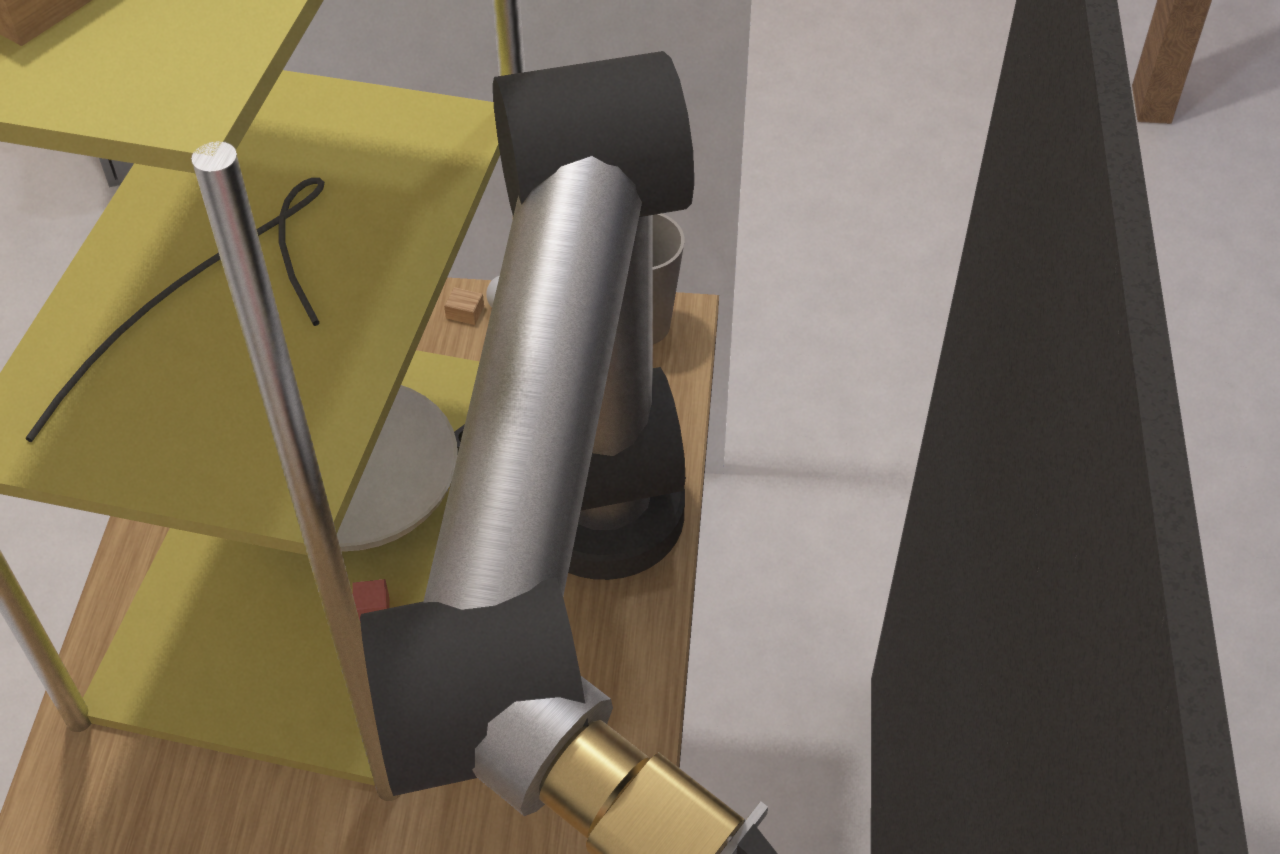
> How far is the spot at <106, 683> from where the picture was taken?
1.27 m
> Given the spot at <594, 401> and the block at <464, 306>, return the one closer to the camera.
the spot at <594, 401>
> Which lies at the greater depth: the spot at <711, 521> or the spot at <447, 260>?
the spot at <711, 521>
